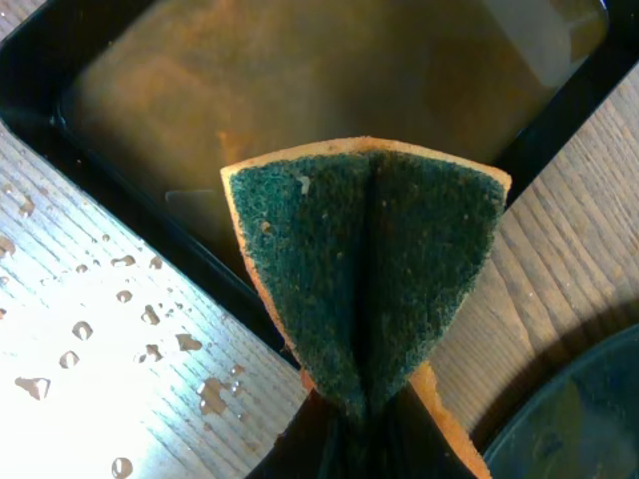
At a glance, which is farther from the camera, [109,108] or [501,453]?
[501,453]

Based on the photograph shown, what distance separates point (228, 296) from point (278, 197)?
0.444 ft

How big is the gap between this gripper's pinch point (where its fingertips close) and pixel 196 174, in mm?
150

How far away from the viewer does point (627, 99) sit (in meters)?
0.249

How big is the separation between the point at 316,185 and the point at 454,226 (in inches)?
0.99

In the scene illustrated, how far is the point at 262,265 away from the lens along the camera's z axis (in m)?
0.073

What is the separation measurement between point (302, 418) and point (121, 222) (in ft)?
0.463

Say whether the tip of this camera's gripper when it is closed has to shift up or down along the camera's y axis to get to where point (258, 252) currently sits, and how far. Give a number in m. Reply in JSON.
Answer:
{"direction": "up", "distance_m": 0.032}

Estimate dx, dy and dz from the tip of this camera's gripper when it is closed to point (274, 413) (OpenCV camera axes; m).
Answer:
(-0.032, 0.060, 0.141)

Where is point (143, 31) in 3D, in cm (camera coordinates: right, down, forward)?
(-7.9, -9.4, 20.3)

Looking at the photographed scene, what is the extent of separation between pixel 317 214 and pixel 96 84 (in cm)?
17.4

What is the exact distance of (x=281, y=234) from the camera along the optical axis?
73 millimetres

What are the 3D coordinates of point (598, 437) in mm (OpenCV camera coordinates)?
(184, 131, 266)

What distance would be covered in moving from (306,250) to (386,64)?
17.7 centimetres

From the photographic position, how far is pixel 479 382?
0.253m

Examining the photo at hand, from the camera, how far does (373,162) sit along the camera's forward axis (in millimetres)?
79

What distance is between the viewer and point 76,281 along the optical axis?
0.213 m

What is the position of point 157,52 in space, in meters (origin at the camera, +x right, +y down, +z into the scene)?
(-0.073, -0.085, 0.204)

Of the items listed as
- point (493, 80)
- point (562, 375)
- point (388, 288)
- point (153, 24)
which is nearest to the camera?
point (388, 288)

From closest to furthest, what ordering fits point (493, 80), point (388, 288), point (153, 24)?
point (388, 288) < point (153, 24) < point (493, 80)

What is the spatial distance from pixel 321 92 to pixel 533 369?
8.20 inches

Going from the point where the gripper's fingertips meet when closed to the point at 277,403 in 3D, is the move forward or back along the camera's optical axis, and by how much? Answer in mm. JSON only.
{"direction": "forward", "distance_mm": 140}

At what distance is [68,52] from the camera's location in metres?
0.186

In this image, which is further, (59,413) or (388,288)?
(59,413)

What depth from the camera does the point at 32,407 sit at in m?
0.217

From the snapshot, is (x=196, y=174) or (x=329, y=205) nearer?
(x=329, y=205)

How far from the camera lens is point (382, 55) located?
21.9 centimetres
